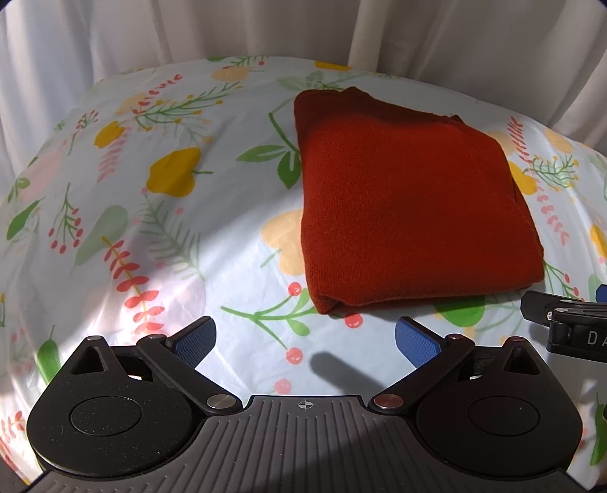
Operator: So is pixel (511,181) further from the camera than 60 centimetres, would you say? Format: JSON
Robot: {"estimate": false}
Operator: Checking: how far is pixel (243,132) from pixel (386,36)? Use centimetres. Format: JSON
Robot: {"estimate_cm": 31.8}
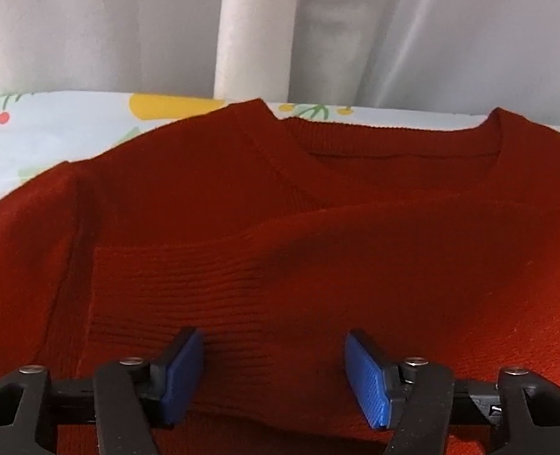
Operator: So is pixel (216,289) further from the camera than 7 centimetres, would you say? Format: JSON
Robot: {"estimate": true}
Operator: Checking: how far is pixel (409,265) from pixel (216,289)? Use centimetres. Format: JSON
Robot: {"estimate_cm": 7.9}
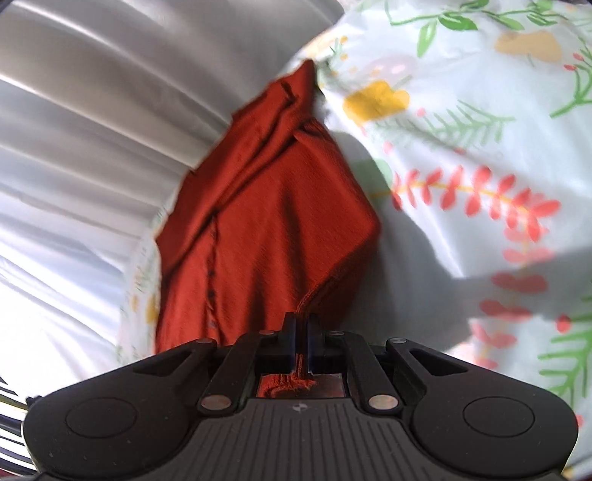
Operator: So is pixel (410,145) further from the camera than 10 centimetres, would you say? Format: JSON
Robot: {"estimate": true}
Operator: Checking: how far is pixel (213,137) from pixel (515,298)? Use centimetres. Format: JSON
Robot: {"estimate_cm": 59.4}
